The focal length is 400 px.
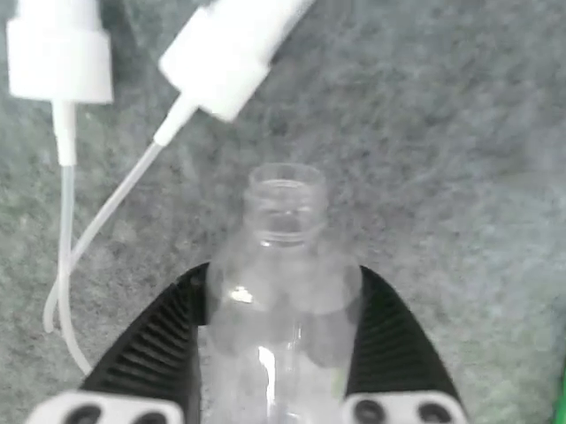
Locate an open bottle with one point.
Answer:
(285, 256)

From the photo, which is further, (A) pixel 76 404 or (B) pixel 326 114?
(B) pixel 326 114

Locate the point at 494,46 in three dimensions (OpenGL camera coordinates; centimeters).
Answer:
(5.8, 4.7, -11.3)

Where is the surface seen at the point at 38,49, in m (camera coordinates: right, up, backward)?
(-0.060, 0.039, -0.095)

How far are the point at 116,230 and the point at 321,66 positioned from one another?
8.5 centimetres

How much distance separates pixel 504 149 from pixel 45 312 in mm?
168

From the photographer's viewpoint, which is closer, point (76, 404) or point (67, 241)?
point (76, 404)

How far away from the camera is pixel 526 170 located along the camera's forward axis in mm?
127

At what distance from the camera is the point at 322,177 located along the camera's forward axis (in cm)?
12.8

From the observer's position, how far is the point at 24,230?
135mm

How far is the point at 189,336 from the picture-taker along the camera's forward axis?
0.322ft

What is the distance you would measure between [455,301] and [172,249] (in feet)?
0.34

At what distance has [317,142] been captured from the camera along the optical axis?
123 mm

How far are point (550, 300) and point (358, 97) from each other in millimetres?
105

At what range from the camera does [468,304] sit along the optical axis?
5.82 inches

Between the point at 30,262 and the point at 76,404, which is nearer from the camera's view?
the point at 76,404

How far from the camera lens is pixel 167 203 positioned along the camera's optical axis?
0.430ft

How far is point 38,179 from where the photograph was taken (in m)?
0.13
